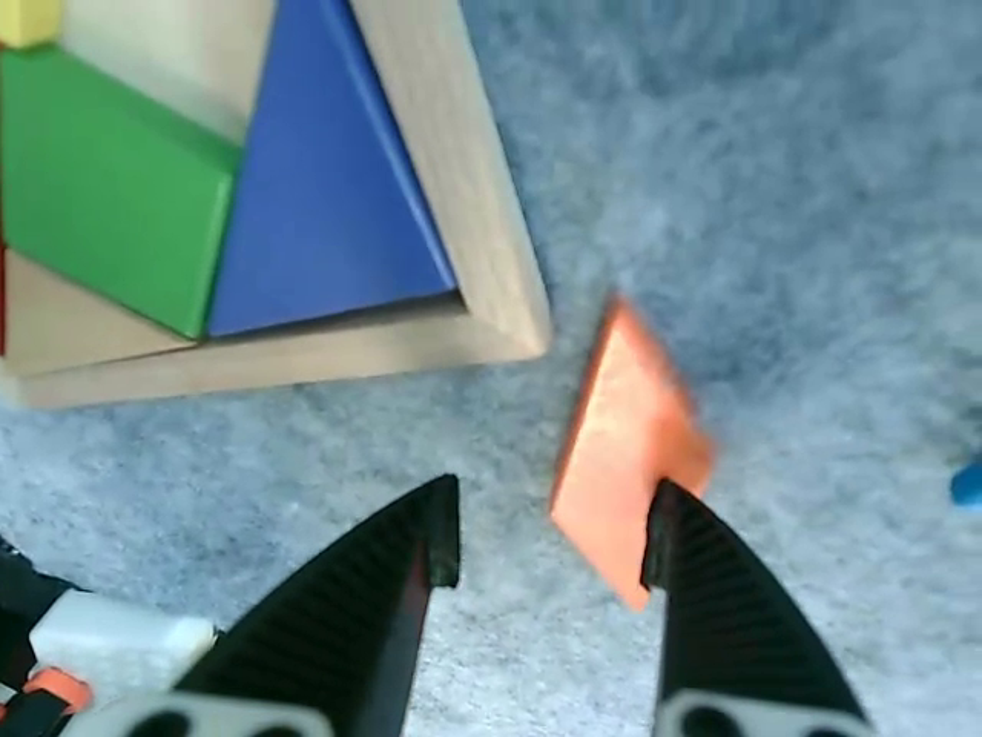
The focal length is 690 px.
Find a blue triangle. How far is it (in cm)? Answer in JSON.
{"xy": [330, 186], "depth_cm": 9.7}
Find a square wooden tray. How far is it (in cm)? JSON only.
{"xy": [461, 186], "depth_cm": 9.4}
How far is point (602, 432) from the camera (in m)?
0.121
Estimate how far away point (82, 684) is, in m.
0.214
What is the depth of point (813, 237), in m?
0.095
